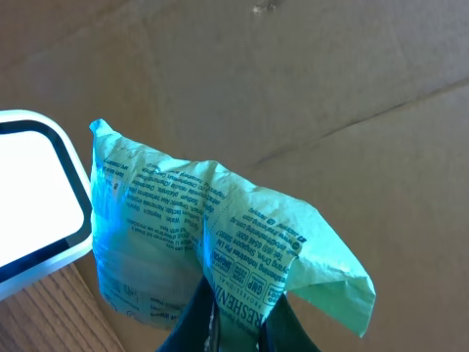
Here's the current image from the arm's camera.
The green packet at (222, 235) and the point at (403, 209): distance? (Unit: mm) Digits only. 198
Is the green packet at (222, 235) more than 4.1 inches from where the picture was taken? no
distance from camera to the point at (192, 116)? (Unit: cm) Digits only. 24.3
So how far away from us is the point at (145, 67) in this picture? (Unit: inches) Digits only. 9.5
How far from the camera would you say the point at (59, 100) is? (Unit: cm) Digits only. 25.7
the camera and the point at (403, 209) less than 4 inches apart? no
